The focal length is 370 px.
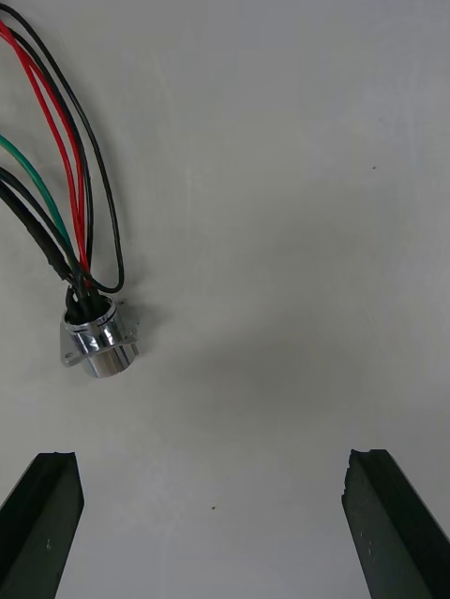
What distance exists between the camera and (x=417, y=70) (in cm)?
17.3

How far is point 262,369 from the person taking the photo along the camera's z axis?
189mm

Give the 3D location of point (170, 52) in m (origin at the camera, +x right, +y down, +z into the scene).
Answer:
(-0.022, -0.104, 0.153)

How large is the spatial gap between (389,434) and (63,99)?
0.234 m

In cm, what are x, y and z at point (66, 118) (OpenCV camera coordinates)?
(-6.1, -7.1, 14.3)

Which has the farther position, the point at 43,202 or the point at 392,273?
the point at 392,273

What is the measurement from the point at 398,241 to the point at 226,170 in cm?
9.6

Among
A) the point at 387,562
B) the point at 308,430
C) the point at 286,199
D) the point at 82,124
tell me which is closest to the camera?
the point at 387,562

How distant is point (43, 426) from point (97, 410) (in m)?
0.026

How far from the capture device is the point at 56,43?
146mm

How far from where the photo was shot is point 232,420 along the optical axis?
0.629ft

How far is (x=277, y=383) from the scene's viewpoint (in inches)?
7.55

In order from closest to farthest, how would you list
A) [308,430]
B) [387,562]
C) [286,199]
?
[387,562] < [286,199] < [308,430]

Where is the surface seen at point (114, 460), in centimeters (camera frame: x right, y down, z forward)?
(-5.4, 8.2, 18.4)

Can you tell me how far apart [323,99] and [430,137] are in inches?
2.32

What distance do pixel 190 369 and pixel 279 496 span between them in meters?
0.094

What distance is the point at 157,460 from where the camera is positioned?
18.8 centimetres

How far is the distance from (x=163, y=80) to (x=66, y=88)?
0.130 ft

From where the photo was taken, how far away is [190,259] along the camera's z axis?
17.2 centimetres

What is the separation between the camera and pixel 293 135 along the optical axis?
16.9 cm

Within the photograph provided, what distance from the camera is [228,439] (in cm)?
19.3
